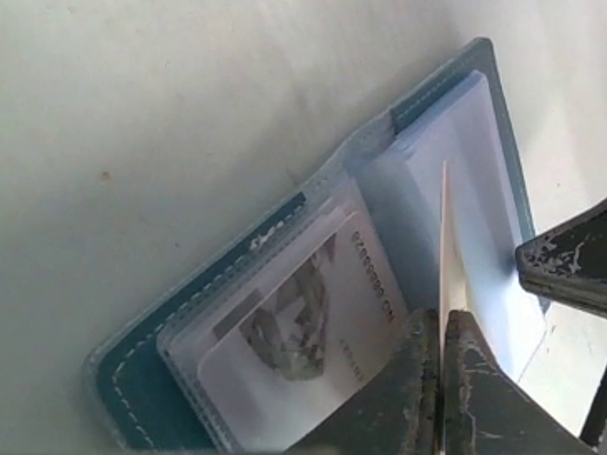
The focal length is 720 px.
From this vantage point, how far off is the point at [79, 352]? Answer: 0.125 m
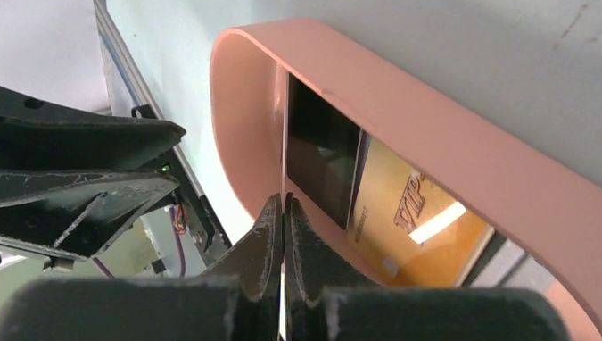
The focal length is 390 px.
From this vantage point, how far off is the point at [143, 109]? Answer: 0.479 m
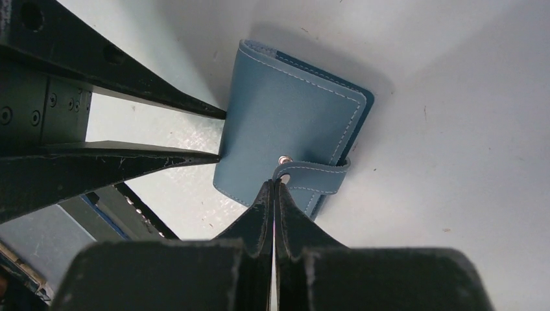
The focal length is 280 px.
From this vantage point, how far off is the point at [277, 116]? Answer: 0.150 m
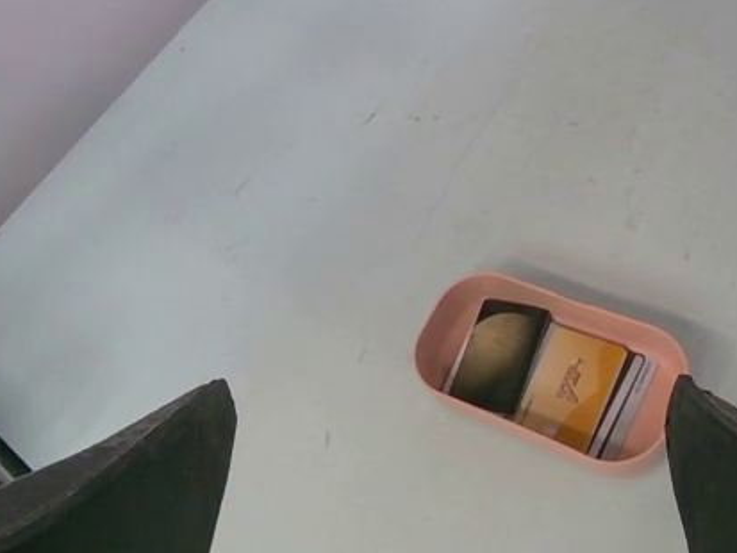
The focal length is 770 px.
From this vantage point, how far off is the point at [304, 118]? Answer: 0.783 m
